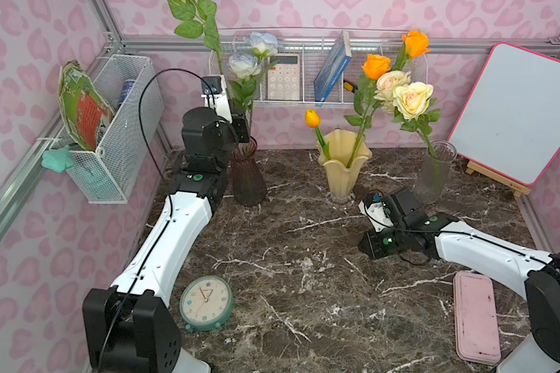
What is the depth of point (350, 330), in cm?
84.6
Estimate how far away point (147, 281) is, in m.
0.45
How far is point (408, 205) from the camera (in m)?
0.71
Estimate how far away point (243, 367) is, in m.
0.80
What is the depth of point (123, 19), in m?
0.93
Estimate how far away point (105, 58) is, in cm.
89.0
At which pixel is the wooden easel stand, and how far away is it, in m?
(518, 189), 1.080 m
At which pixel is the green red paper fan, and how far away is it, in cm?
(85, 111), 76.9 cm
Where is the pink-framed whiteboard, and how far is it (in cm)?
(517, 116), 92.6 cm
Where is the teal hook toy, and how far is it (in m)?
(59, 160), 0.637 m
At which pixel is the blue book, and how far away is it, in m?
(330, 73), 0.913 m
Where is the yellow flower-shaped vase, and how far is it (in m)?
(340, 176), 0.940 m
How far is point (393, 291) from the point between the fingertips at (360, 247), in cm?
14.5
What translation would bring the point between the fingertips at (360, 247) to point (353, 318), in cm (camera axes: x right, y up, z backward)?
-1.9, -16.7, 2.8
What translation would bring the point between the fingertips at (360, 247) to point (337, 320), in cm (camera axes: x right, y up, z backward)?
-6.0, -17.1, 2.9
